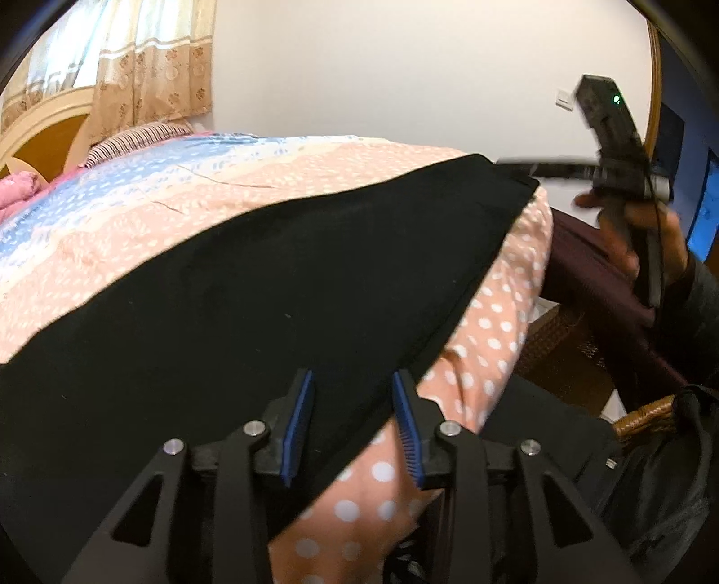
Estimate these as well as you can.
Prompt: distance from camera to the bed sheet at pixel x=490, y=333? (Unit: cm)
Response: ~17.7 centimeters

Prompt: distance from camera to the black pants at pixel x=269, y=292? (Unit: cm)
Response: ~14.9 centimeters

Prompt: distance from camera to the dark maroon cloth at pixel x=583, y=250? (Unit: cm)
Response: ~37.4 centimeters

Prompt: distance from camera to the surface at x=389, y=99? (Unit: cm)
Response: ~110.1 centimeters

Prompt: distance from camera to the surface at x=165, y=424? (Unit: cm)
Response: ~9.0 centimeters

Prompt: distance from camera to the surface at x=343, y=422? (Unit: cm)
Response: ~11.1 centimeters

